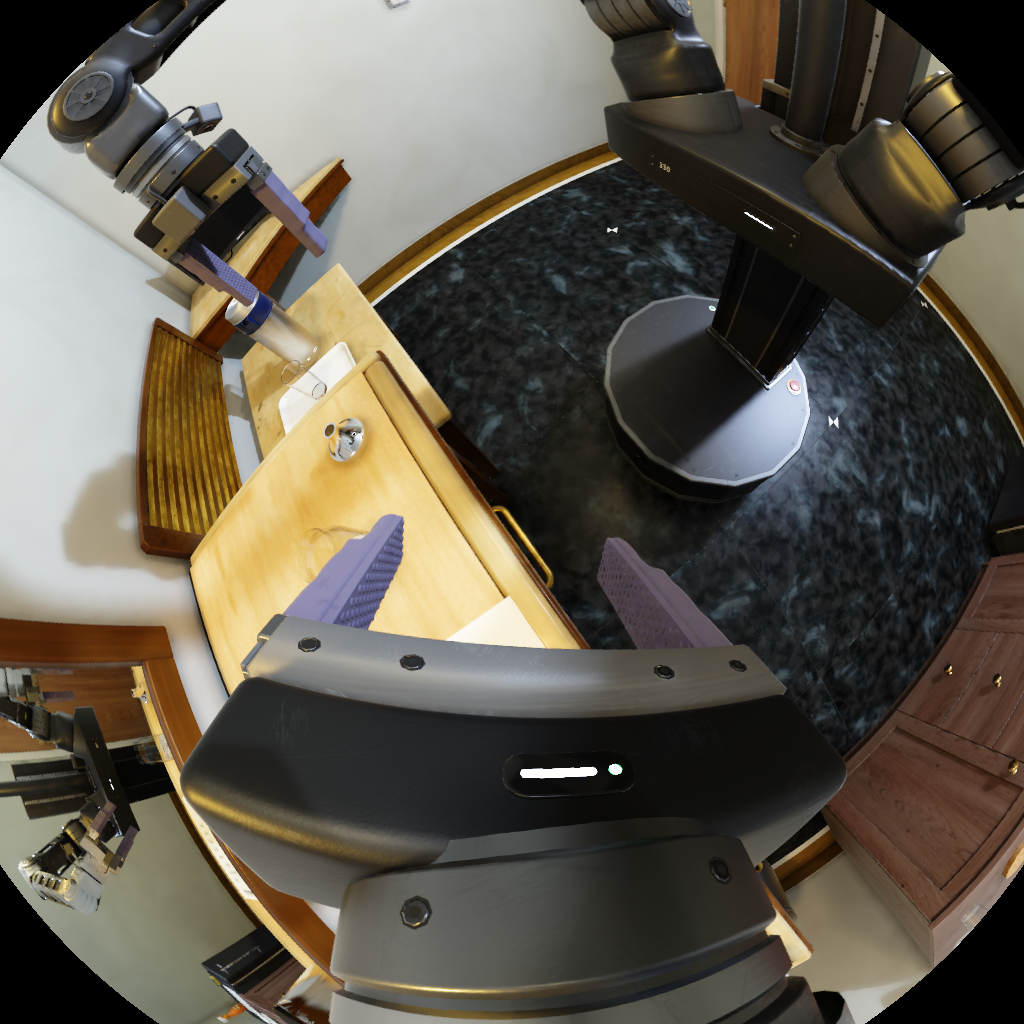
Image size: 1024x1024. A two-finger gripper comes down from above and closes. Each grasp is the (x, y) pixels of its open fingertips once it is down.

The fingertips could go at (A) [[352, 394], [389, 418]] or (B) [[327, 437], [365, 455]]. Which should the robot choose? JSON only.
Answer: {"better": "B", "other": "misses"}

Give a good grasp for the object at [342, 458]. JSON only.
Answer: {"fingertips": [[339, 412], [348, 468]]}

